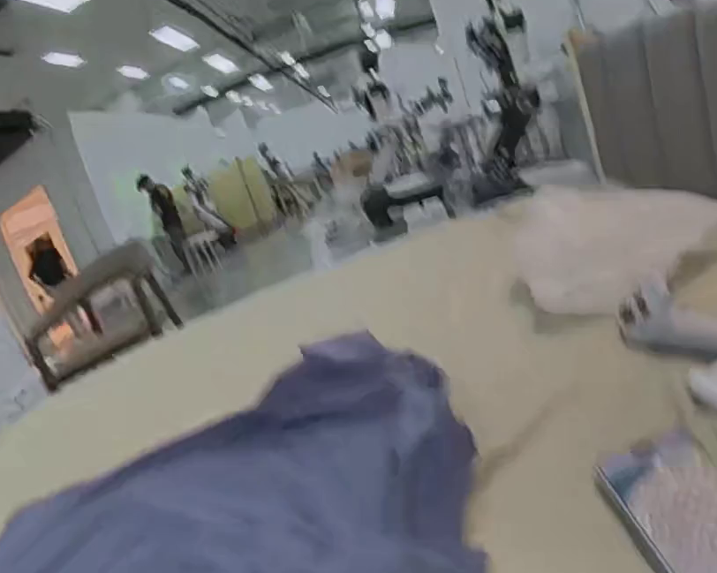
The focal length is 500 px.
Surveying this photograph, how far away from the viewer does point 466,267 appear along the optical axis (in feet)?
2.629

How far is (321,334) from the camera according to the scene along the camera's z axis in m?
0.755

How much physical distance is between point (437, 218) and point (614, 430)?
347.5cm

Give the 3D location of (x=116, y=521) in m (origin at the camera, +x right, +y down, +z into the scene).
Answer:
(-0.279, 0.231, 0.478)

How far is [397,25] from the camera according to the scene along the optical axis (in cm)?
742.4

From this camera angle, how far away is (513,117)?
8.830ft

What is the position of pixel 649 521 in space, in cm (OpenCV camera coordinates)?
(16.0, 12.8, 22.4)

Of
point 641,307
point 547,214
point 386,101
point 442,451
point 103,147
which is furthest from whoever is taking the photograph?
point 103,147

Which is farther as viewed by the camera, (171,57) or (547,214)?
(171,57)

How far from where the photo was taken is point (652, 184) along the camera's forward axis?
89.8cm

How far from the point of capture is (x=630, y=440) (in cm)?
29.9

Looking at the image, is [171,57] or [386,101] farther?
[171,57]

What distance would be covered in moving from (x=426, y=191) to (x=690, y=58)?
3549 mm

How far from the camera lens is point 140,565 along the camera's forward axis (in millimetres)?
387

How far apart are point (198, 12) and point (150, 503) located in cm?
868.1

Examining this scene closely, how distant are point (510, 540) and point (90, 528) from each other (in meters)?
0.475

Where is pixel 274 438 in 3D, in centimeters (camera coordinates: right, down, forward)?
(-9.0, 14.9, 49.8)

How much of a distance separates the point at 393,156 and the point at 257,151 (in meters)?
4.154

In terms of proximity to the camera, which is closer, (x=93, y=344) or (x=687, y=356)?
(x=687, y=356)

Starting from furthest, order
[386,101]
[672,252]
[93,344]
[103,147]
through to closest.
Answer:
[103,147] > [386,101] > [93,344] > [672,252]

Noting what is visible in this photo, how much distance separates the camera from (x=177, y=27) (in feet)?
24.082

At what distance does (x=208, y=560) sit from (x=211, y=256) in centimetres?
744.8

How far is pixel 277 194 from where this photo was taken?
7962mm
